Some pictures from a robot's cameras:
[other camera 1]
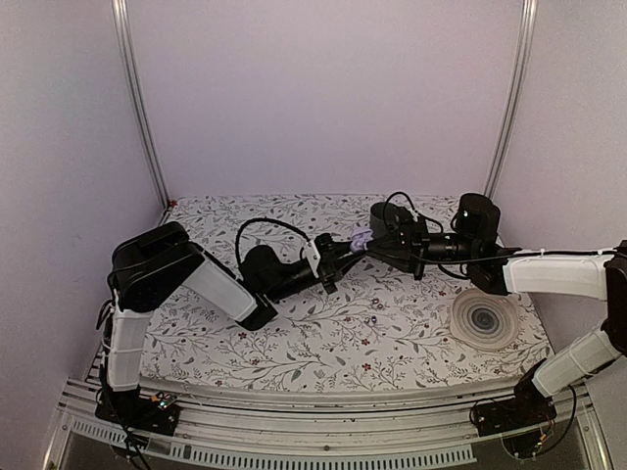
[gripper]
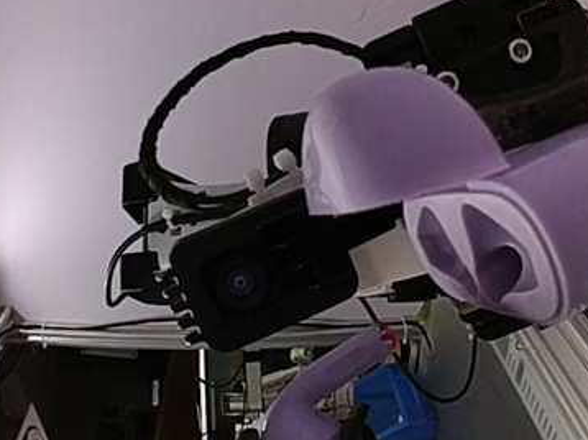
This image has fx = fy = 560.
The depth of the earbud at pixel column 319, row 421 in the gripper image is 4 inches.
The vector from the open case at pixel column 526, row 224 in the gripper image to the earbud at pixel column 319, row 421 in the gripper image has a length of 2 inches.
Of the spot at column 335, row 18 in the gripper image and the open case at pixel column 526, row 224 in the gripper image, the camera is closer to the open case at pixel column 526, row 224 in the gripper image.
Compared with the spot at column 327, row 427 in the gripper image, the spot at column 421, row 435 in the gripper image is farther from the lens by 30 inches.
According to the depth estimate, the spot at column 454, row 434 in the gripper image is 30 inches from the camera.
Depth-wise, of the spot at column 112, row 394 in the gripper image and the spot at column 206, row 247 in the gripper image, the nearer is the spot at column 206, row 247 in the gripper image.
